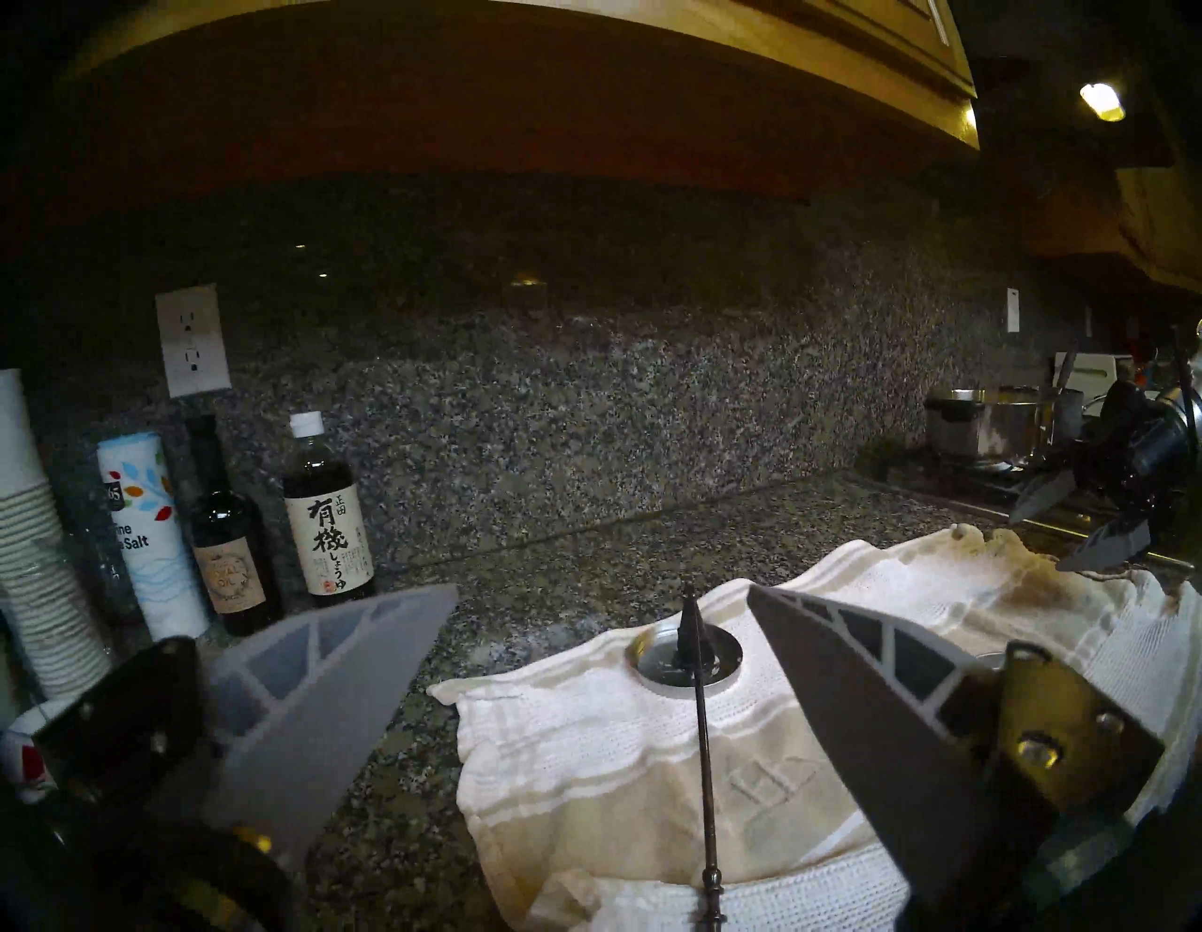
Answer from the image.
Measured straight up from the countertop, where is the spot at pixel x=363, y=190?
It's 436 mm up.
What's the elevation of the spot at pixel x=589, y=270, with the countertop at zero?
It's 338 mm up.
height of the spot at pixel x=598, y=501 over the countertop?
Its height is 38 mm.
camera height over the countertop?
It's 225 mm up.
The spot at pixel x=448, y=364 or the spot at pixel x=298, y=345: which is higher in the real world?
The spot at pixel x=298, y=345 is higher.
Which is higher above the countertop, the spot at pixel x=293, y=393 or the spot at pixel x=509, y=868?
The spot at pixel x=293, y=393 is higher.
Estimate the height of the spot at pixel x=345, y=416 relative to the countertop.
It's 193 mm up.
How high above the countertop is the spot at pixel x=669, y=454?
Its height is 85 mm.
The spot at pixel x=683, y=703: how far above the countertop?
It's 0 mm up.
